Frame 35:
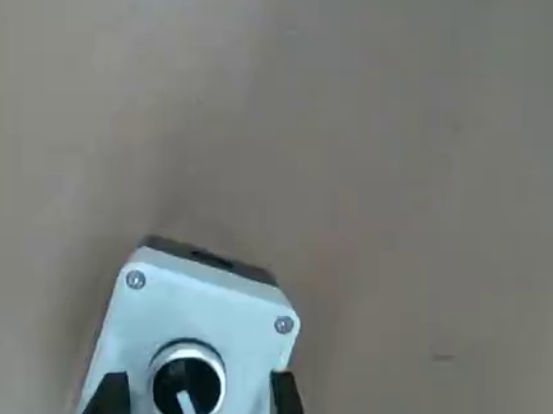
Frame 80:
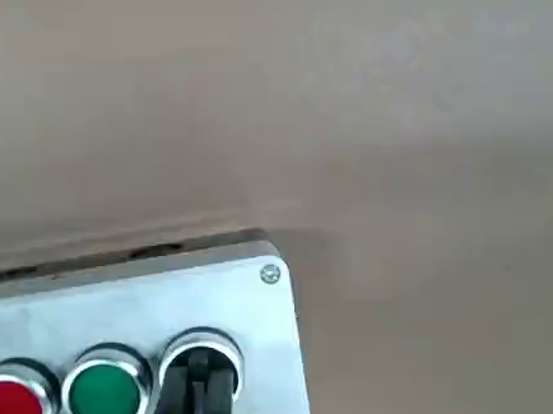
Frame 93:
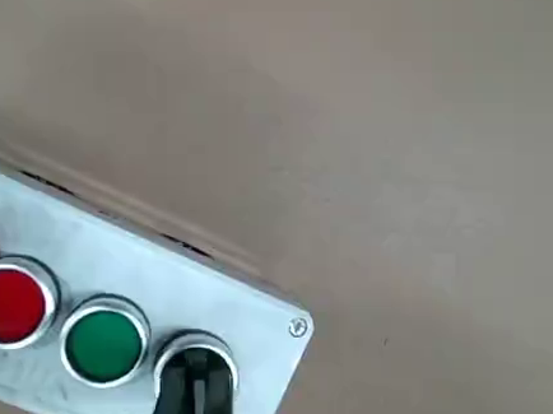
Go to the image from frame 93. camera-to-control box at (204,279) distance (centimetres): 17.0
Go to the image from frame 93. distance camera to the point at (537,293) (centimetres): 27.7
